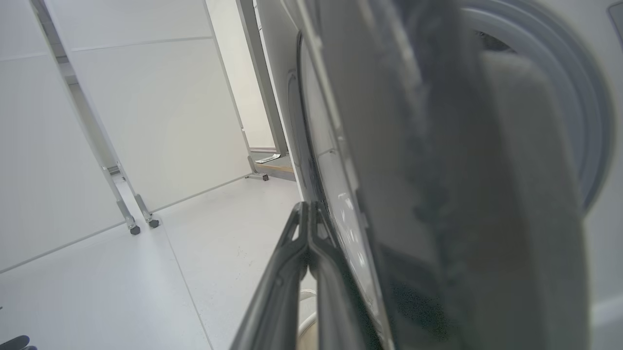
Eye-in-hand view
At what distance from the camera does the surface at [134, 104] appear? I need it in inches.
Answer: 63.5
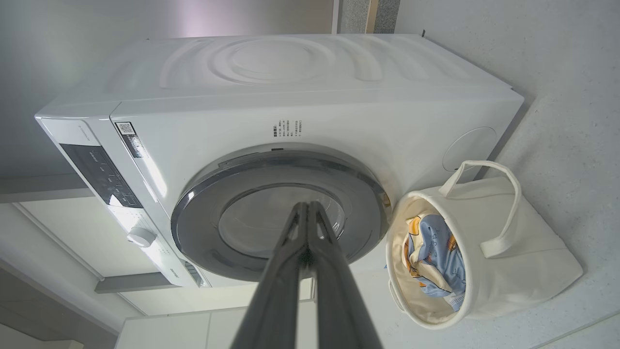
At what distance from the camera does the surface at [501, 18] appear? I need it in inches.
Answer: 19.0
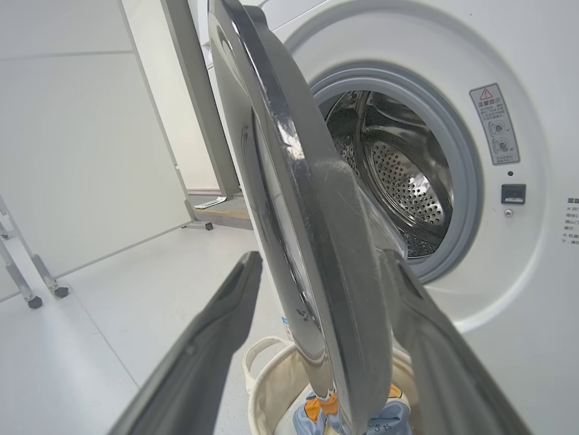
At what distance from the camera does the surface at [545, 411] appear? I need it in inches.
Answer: 13.2
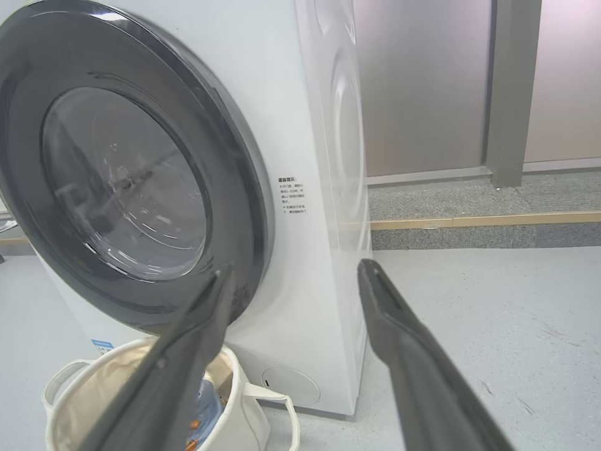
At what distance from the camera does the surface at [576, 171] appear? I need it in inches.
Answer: 42.9
